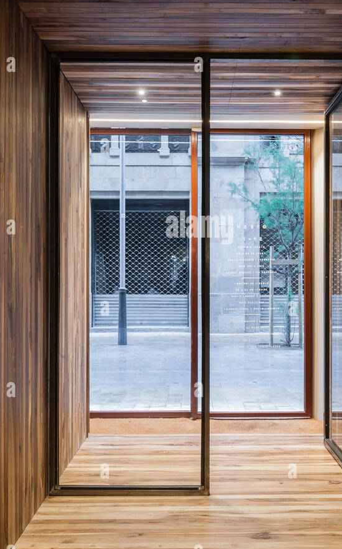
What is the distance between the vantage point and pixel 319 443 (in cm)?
443

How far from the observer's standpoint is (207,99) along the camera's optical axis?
3.49 meters

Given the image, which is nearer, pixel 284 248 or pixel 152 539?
pixel 152 539

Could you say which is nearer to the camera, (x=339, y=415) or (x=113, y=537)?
(x=113, y=537)

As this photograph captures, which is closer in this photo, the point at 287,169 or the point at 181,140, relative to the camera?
the point at 181,140

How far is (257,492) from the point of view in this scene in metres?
3.50

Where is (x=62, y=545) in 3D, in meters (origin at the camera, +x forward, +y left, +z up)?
(2.91, 0.56, -1.40)

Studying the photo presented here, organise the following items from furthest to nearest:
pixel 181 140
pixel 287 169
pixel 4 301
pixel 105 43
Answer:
pixel 287 169 > pixel 181 140 > pixel 105 43 > pixel 4 301

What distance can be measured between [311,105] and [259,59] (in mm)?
1122

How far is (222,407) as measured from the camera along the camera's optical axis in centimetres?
491

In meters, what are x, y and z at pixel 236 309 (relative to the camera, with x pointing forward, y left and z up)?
(4.65, -0.56, -0.29)

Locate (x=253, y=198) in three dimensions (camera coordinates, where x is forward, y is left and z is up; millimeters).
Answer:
(4785, -731, 673)

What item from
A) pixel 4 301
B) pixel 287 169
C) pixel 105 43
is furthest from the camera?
pixel 287 169

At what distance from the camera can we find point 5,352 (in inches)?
110

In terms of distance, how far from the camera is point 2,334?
2753 mm

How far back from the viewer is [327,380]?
4461mm

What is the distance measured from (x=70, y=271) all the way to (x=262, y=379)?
197cm

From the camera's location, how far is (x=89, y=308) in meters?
4.24

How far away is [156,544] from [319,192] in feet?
10.9

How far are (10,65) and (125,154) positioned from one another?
123 centimetres

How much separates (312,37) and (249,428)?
3.20 meters

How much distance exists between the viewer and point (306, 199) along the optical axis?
16.6 feet

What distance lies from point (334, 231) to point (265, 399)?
1.63 meters
